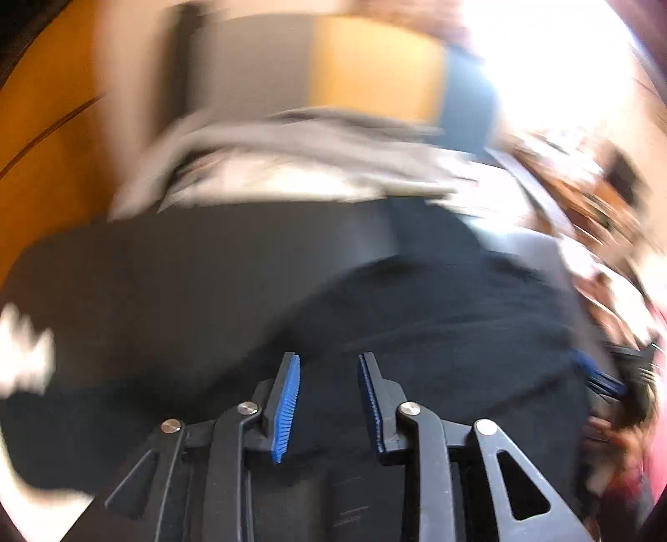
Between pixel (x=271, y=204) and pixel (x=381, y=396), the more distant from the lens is pixel (x=271, y=204).
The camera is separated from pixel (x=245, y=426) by seven centimetres.
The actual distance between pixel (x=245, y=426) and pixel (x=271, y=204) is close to thirty-one centimetres.
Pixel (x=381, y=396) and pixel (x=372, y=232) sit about twenty-six centimetres from each other.
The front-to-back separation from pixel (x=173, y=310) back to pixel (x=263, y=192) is twenty-eight centimetres.
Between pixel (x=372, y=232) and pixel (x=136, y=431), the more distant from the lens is pixel (x=372, y=232).
